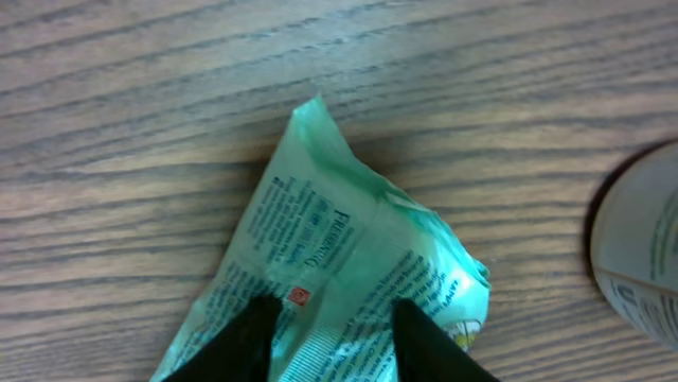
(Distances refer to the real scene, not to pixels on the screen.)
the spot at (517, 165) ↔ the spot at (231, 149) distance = 91 millimetres.
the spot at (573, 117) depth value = 109 millimetres.
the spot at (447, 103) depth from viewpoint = 107 millimetres.
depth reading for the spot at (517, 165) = 111 millimetres.
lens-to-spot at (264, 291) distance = 98 millimetres.
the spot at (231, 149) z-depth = 106 millimetres.
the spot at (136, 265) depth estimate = 111 millimetres.
